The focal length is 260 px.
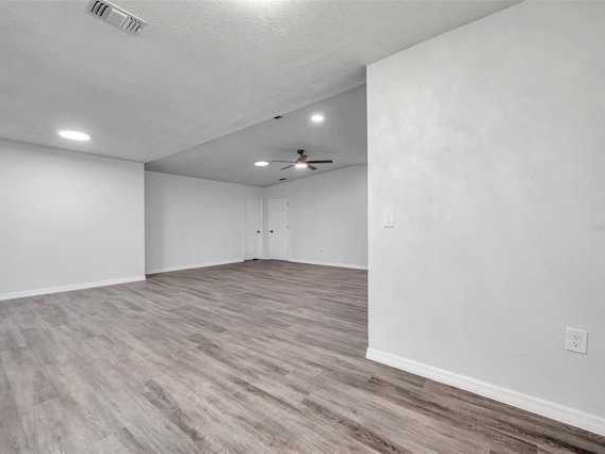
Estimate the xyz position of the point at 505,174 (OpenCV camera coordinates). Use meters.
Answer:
(1.25, -0.33, 1.67)

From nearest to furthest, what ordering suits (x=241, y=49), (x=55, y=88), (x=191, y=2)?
(x=191, y=2) < (x=241, y=49) < (x=55, y=88)

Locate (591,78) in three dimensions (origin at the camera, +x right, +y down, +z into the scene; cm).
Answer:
(154, -80, 147)

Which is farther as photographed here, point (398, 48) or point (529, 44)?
point (398, 48)

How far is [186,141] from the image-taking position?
4.05 metres

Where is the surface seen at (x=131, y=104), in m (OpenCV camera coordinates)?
(-1.91, -1.36, 2.76)

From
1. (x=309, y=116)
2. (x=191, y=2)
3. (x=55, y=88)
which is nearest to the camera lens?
(x=191, y=2)

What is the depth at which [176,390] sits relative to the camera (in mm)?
1732

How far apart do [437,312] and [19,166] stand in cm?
611

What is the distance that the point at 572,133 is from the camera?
4.96 feet

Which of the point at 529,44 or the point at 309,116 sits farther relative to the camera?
the point at 309,116

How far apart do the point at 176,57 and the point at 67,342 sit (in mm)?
2848

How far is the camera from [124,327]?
279 cm

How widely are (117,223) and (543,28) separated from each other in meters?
6.30

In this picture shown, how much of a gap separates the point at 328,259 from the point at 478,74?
6.28 metres

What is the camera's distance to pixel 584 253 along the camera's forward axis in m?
1.49

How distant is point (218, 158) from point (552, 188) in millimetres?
5426

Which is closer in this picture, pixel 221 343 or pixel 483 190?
pixel 483 190

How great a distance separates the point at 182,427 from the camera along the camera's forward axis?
1405 millimetres

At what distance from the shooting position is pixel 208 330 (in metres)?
2.76

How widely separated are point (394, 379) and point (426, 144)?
1.73 metres

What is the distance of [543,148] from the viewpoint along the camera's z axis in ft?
5.16

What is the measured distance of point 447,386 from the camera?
1837 mm
